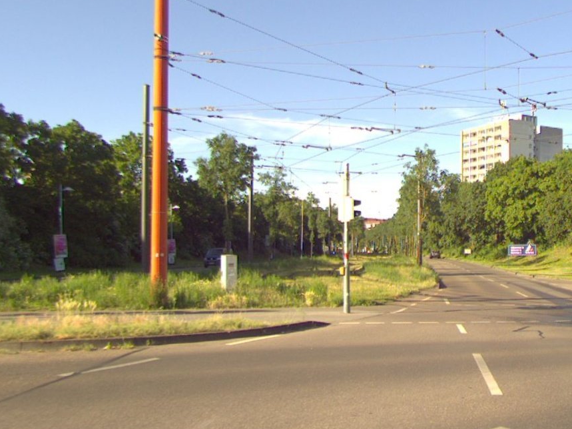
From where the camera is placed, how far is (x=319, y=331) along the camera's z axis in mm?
12081

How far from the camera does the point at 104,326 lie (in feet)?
35.9

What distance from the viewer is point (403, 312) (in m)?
16.6

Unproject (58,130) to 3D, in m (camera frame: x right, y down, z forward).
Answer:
(-17.10, -6.06, 55.02)

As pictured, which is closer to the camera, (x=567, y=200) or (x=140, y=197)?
(x=567, y=200)

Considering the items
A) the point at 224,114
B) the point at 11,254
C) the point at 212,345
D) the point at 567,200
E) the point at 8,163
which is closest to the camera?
the point at 212,345

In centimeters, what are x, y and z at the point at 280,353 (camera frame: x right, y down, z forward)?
(-6, 191, 946)

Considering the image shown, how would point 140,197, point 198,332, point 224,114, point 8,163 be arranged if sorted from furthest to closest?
point 140,197 → point 8,163 → point 224,114 → point 198,332

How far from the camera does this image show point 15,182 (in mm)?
55702

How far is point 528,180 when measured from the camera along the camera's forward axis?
67238 millimetres

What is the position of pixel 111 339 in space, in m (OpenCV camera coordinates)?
(-2.60, 1.86, 10.60)

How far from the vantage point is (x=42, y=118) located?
56.2m

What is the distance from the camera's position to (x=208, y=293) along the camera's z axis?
776 inches

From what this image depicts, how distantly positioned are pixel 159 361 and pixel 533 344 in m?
5.86

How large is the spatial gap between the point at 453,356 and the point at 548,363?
1.36 metres

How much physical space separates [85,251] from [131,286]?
3841cm

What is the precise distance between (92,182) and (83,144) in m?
2.87

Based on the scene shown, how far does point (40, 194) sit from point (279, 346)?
5086cm

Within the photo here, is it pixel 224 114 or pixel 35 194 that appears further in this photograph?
pixel 35 194

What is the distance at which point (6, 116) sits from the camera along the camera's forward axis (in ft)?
172

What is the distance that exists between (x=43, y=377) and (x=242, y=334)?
418cm

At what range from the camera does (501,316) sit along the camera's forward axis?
51.8 ft

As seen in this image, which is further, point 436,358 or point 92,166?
point 92,166
